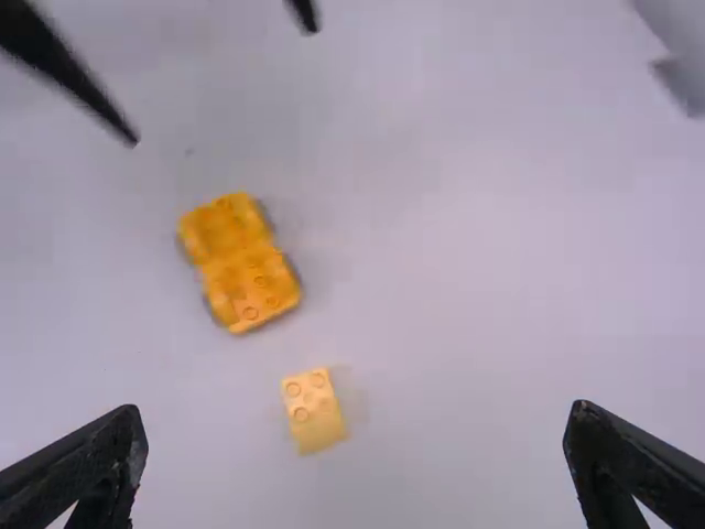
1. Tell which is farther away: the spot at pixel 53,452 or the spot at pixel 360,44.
the spot at pixel 360,44
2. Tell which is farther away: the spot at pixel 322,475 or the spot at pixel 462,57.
the spot at pixel 462,57
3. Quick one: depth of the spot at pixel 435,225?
13.1 inches
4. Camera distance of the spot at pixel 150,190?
13.0 inches
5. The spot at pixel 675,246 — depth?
13.4 inches
